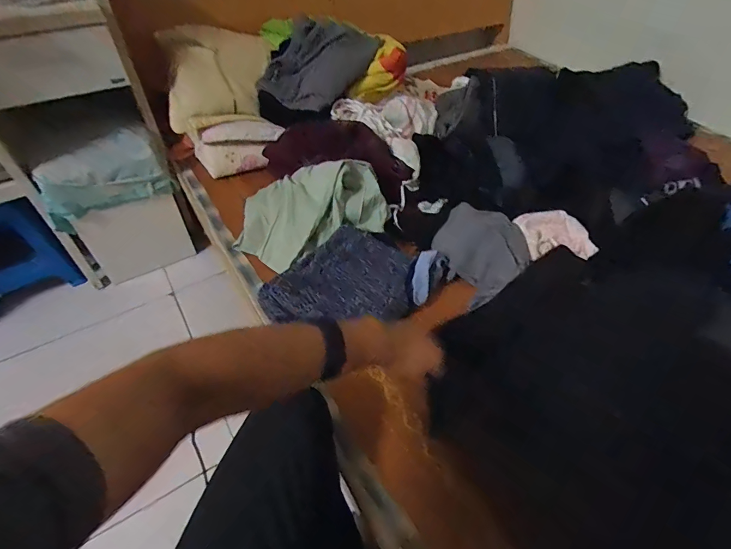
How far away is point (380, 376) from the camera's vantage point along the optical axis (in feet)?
2.496

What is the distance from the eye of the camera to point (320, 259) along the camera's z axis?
2.788 ft

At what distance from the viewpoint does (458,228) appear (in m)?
0.985

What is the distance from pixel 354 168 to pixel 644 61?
147.2 cm

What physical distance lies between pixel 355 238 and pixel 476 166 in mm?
463

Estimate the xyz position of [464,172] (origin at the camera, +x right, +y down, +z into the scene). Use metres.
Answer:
(0.286, -0.296, 1.122)

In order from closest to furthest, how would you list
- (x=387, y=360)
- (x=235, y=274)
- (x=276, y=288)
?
(x=387, y=360) < (x=276, y=288) < (x=235, y=274)

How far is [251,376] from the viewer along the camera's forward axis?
0.361m

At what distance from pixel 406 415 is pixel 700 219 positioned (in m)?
0.765

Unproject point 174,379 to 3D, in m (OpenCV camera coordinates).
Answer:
(-0.152, 0.084, 0.309)

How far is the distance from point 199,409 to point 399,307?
0.549m

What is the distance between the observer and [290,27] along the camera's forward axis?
1236 mm

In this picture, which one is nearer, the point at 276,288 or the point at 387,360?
the point at 387,360

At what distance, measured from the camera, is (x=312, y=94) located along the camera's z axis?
109.1cm

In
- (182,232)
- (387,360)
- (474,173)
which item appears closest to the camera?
(387,360)

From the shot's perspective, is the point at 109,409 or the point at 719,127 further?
the point at 719,127

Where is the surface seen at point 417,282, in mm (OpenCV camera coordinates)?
(115, 17, 849)

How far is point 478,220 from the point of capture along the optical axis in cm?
99.6

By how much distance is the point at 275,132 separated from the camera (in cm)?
115.5

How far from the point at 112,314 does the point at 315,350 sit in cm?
108.9

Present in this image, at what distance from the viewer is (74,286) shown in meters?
1.263

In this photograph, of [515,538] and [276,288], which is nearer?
[515,538]

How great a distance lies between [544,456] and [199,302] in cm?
107.0
